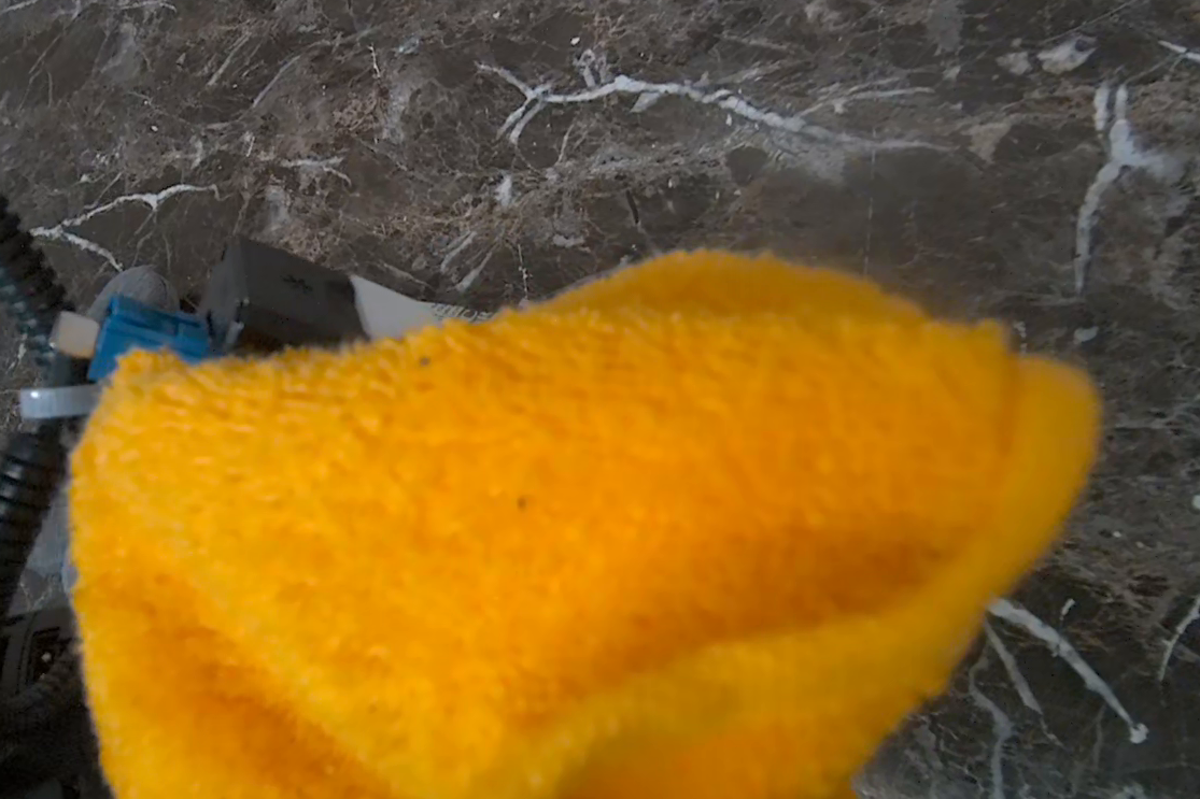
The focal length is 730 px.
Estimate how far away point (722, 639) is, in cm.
6.3
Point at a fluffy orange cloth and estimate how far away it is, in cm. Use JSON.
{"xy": [522, 597], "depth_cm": 6.3}
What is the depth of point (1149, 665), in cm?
20.4
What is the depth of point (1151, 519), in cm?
21.2
